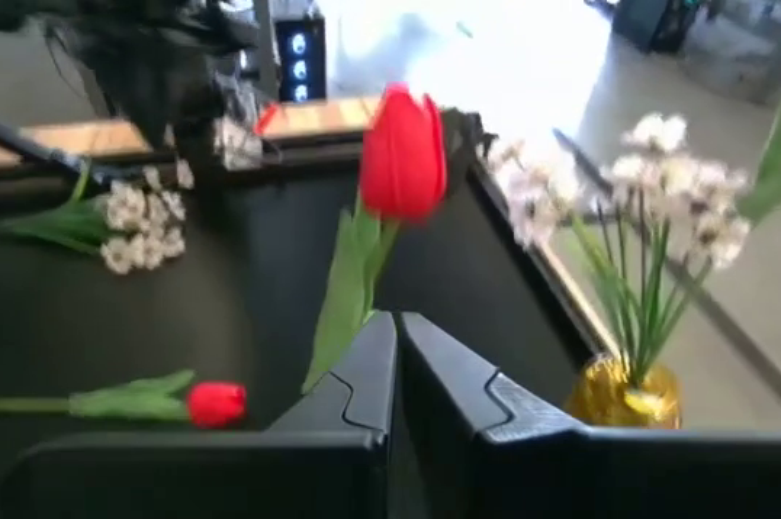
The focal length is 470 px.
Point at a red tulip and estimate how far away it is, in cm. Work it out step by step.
Pixel: (402, 164)
Endpoints: (403, 86), (403, 219)
Apparent size = 219 − 86 = 133 px
Actual size ≈ 4.5 cm
Distance from the camera = focal length × actual size / apparent size = 470 × 4.5 / 133 = 15.9 cm
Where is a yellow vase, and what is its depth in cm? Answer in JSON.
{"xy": [606, 403], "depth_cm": 35.3}
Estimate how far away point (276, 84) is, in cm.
163.0
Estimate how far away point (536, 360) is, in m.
0.46
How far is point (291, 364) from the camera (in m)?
0.45
